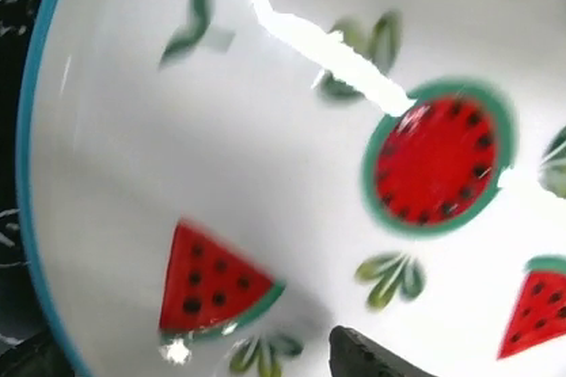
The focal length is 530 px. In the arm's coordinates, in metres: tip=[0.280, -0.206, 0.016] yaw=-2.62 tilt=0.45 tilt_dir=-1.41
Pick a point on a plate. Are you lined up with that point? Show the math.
Plate: pixel (288, 137)
Where the gripper would land: (200, 336)
Offset right in the image ≈ 0.021 m
Offset up in the image ≈ 0.056 m
Image right, in the arm's axes = (cos(yaw), sin(yaw)) = (cos(-2.62), sin(-2.62)) = (-0.867, -0.498)
Image up, in the arm's axes = (-sin(yaw), cos(yaw)) = (0.498, -0.867)
Move = offset right · image right + offset up · image up = 0.021 · (-0.867, -0.498) + 0.056 · (0.498, -0.867) = (0.010, -0.059) m
Target = tip + move = (0.280, -0.206) + (0.010, -0.059) = (0.290, -0.265) m
Distance to move = √(0.010² + (-0.059)²) = 0.060 m
Lined up (within 0.02 m)? 0.060 ≥ 0.02, so no
